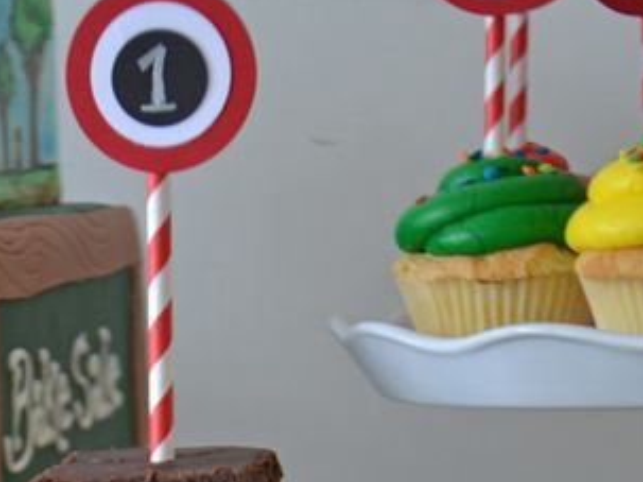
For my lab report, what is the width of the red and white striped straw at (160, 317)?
0.007 meters.
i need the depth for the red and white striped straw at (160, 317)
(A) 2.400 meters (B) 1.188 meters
(B) 1.188 meters
